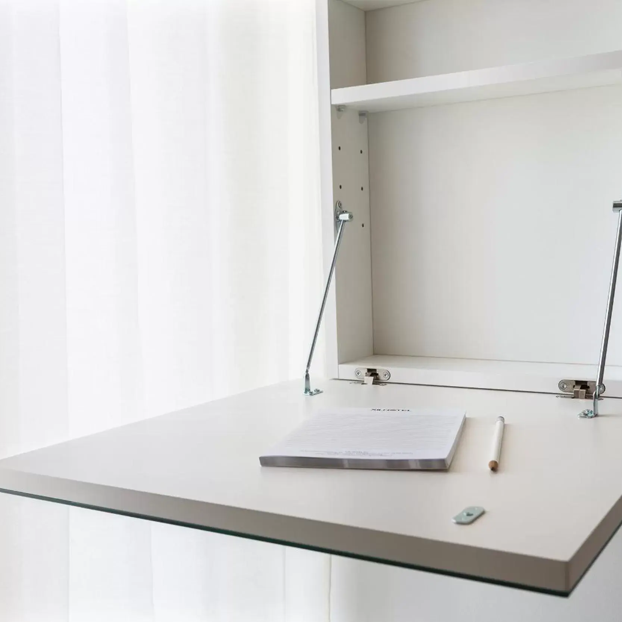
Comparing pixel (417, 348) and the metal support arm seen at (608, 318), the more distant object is pixel (417, 348).
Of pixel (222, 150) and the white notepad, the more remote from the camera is pixel (222, 150).
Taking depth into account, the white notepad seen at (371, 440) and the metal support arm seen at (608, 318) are 0.28 m apart.
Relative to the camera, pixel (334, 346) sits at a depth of 1.43 m.
